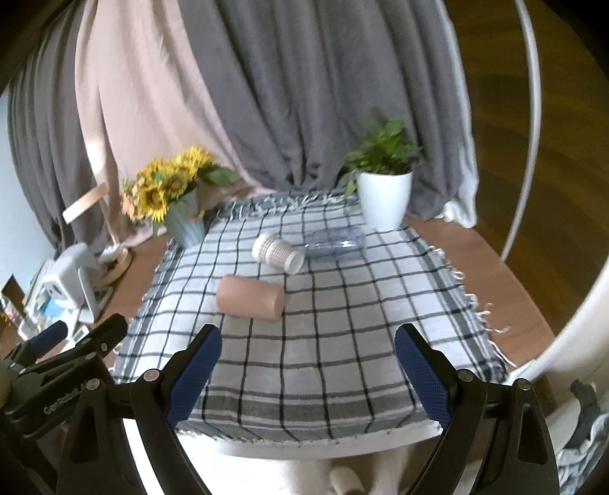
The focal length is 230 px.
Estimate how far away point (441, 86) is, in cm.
36.8
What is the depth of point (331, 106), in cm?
50.5
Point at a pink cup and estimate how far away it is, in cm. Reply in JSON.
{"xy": [251, 297], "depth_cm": 37.6}
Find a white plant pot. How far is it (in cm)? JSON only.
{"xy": [385, 198], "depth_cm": 51.4}
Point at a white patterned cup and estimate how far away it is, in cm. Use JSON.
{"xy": [278, 253], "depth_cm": 46.7}
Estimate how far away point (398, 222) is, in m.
0.570
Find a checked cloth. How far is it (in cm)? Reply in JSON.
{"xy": [324, 343], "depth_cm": 35.2}
